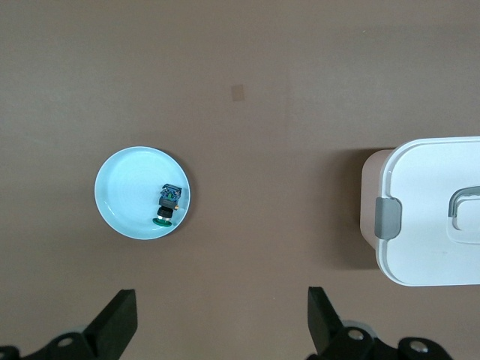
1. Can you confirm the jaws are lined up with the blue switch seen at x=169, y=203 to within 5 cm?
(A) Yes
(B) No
(B)
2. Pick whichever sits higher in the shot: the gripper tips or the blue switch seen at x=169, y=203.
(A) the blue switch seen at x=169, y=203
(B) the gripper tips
(A)
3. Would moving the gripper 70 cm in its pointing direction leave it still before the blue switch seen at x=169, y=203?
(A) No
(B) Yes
(A)
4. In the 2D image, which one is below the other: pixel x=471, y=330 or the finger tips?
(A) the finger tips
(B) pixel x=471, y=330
(B)
